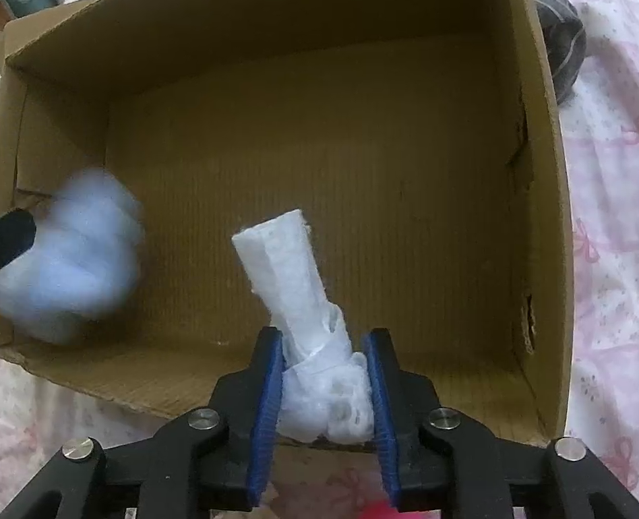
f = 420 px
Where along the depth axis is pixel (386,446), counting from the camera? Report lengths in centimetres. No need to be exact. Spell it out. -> Eight centimetres
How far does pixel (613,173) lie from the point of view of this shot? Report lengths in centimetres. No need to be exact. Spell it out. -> Nineteen centimetres
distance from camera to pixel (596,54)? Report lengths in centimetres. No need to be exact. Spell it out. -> Twenty-one centimetres
